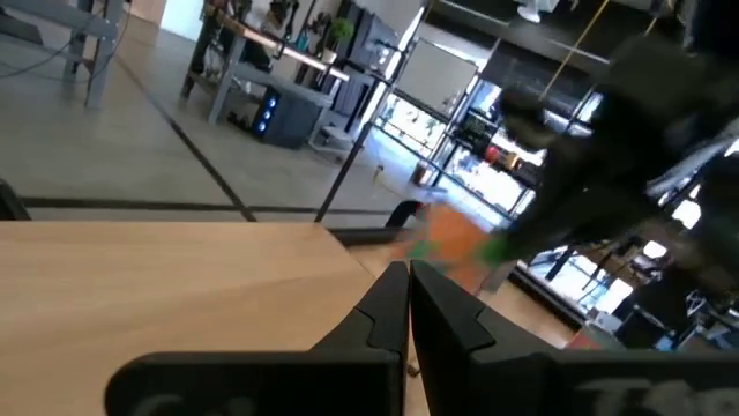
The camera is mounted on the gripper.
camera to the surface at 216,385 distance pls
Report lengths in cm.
3.6
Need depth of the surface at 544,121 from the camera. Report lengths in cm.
24.7
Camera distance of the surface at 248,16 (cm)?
316.4
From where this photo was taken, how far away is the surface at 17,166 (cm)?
162.6
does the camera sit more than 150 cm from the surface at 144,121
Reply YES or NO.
YES.
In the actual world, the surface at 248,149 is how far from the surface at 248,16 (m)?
1.126
